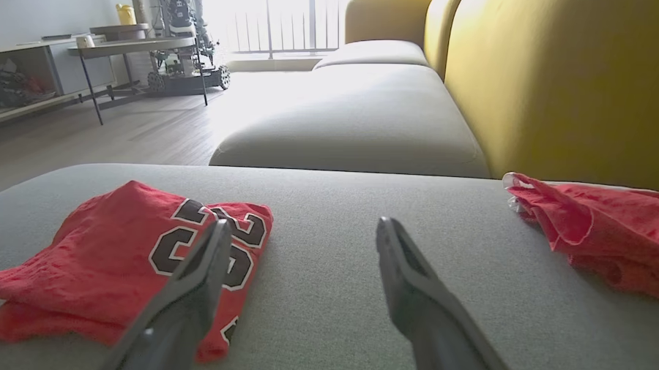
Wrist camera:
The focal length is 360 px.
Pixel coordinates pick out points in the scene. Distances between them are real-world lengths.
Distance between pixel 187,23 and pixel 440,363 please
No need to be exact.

Looks like 3.3m.

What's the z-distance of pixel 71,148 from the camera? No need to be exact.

1.8m or so.

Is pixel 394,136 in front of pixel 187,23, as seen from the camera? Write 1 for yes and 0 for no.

1

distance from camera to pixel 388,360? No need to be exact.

0.2m, roughly.

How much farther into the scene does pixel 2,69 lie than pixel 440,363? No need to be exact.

By about 2.1m.

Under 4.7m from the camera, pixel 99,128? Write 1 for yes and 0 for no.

1

